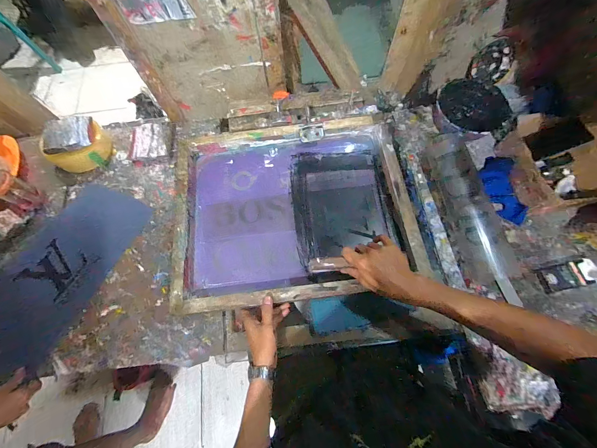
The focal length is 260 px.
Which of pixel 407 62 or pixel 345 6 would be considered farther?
pixel 407 62

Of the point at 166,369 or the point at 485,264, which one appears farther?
the point at 166,369

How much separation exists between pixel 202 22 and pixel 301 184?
0.43 metres

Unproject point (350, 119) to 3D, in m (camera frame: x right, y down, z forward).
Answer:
(0.140, -0.283, 0.715)

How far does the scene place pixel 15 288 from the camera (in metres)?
0.62

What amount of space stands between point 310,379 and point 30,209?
31.95 inches

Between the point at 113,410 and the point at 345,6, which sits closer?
the point at 345,6

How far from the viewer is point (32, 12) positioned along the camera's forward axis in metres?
1.54

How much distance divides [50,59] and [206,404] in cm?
222.1

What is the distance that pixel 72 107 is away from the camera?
1660mm

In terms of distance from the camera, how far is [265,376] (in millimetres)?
478

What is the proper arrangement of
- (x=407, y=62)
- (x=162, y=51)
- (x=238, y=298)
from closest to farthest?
(x=238, y=298)
(x=162, y=51)
(x=407, y=62)

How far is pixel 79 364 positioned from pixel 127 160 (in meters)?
0.51

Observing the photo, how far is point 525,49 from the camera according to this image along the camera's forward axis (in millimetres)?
665

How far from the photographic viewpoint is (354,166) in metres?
0.70

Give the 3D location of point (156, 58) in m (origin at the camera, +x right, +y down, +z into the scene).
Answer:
(-0.360, -0.419, 0.669)

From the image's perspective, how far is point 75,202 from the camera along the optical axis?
27.39 inches

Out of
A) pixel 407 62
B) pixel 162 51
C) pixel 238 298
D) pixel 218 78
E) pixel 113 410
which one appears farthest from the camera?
pixel 113 410

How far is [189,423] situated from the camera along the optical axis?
40.05 inches

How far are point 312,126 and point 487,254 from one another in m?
0.50

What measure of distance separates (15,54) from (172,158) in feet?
6.02

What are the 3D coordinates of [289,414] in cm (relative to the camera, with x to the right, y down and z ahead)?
(-1.9, 37.8, 52.5)

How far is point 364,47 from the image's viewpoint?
838 millimetres
